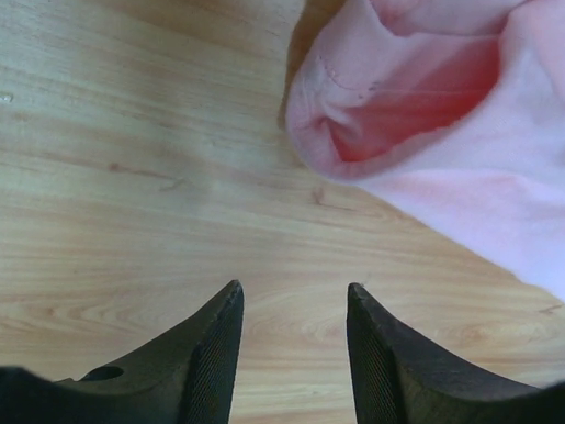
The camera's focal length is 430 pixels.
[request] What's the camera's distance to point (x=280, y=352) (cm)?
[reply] 25.9
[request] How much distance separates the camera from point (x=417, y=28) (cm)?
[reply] 13.5
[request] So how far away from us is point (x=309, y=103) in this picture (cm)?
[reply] 14.1
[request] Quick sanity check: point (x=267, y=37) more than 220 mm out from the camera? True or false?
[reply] False.
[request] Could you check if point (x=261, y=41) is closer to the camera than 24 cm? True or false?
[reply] True.
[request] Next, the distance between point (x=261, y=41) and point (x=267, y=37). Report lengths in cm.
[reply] 0.2
